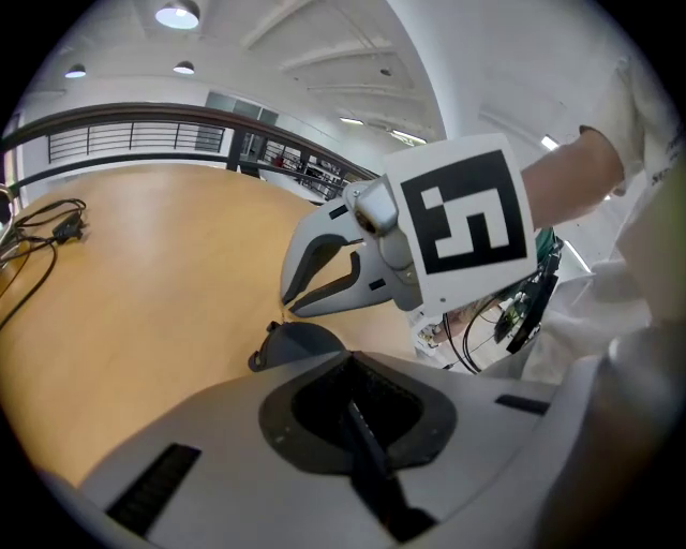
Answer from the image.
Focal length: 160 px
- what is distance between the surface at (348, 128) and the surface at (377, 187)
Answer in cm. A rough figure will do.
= 695
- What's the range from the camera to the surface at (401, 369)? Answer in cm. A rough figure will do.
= 8
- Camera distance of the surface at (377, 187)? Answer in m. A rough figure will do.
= 0.08
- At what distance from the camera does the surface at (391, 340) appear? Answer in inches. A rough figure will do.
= 9
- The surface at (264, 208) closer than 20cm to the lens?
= no
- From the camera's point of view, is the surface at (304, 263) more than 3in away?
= yes
